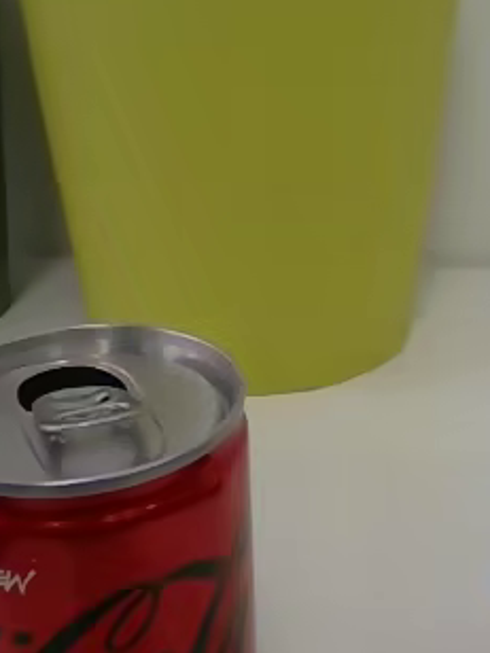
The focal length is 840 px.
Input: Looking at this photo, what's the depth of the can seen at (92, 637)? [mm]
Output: 115 mm.
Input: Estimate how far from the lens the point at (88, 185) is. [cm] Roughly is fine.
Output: 33 cm.
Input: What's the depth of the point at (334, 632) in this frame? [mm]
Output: 221 mm.
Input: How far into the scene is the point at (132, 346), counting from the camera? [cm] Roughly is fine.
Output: 15 cm.
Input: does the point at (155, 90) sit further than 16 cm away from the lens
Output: Yes.
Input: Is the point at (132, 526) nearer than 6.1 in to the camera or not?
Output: Yes.
